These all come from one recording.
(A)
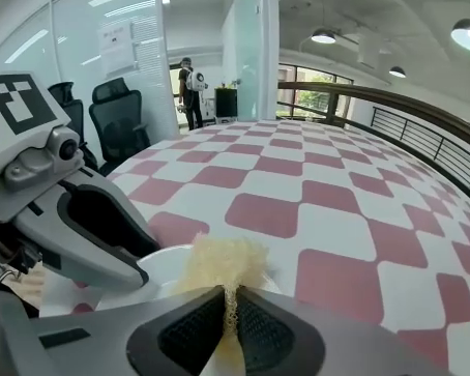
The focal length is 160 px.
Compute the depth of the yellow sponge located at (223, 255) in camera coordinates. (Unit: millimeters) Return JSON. {"answer_mm": 122}
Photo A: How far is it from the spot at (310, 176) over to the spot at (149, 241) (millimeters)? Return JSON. {"answer_mm": 255}
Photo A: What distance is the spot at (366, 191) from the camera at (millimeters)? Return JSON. {"answer_mm": 217}
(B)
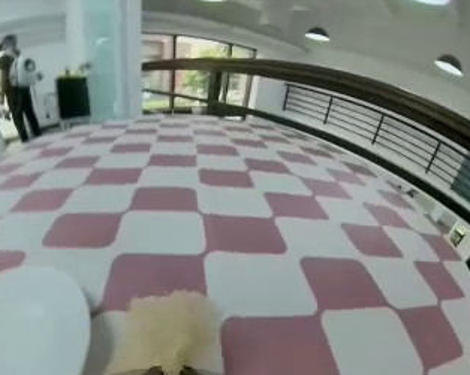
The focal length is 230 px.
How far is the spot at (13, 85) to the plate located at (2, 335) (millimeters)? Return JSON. {"answer_mm": 3501}
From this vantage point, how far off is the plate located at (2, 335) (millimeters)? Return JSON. {"answer_mm": 79}
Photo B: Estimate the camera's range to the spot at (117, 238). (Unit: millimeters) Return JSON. {"answer_mm": 200}
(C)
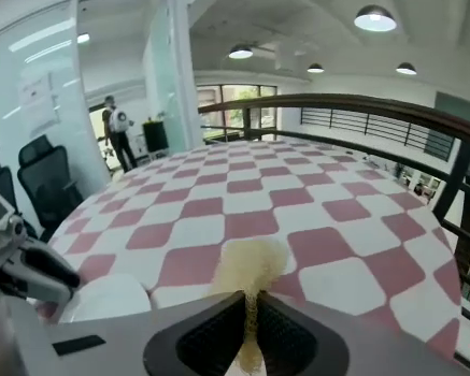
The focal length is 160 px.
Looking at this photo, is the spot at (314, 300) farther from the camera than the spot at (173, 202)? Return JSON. {"answer": false}
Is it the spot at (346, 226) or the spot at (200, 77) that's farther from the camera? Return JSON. {"answer": "spot at (200, 77)"}
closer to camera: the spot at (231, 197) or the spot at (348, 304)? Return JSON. {"answer": "spot at (348, 304)"}
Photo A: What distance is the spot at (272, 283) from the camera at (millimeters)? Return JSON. {"answer_mm": 113}
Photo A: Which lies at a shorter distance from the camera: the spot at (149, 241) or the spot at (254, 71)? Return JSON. {"answer": "spot at (149, 241)"}
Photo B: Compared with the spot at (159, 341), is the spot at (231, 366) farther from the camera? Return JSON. {"answer": true}
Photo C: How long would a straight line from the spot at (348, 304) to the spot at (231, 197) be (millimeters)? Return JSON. {"answer_mm": 275}
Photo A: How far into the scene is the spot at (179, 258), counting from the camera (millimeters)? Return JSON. {"answer_mm": 126}
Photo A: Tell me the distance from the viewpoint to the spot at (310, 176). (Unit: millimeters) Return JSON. {"answer_mm": 254}
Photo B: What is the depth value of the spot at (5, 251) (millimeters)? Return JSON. {"answer_mm": 148}
